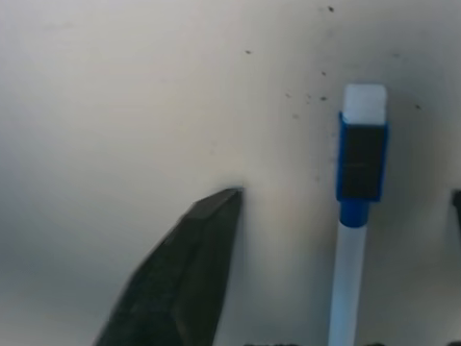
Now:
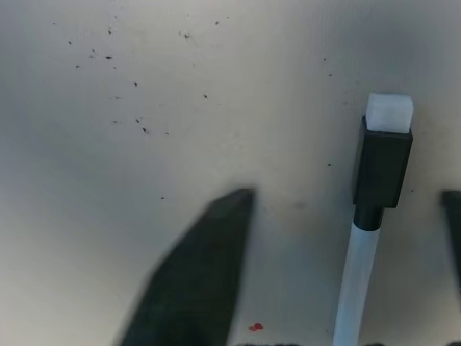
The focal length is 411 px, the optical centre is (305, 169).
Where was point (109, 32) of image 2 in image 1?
[333, 72]
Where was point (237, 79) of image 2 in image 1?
[458, 79]
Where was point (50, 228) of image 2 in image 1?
[277, 285]
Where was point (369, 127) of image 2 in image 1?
out of view
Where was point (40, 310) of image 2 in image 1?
out of view
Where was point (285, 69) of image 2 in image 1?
out of view
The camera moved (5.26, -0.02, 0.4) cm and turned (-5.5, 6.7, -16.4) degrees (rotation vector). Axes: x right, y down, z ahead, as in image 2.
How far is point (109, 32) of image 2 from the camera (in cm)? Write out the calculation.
Same point in image 1: (333, 72)
Lens distortion: small
Corrected for the turn = (333, 72) rotated by (5.5, -6.7, 16.4) degrees = (318, 36)
Parallax in x = 318 - 109 = 209 px
Pixels from centre = 318 - 305 = 13 px
Depth = (focal length * move right - pixels from centre * move ahead) / parallax = (411 * 5.26 - 13 * 0.4) / 209 = (2161.86 - 5.2) / 209 = 2156.66 / 209 = 10.3 cm
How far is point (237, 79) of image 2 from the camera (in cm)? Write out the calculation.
Same point in image 1: (458, 79)
Lens distortion: small
Corrected for the turn = (458, 79) rotated by (5.5, -6.7, 16.4) degrees = (432, 81)
Parallax in x = 432 - 237 = 195 px
Pixels from centre = 432 - 305 = 127 px
Depth = (focal length * move right - pixels from centre * move ahead) / parallax = (411 * 5.26 - 127 * 0.4) / 195 = (2161.86 - 50.8) / 195 = 2111.06 / 195 = 10.8 cm
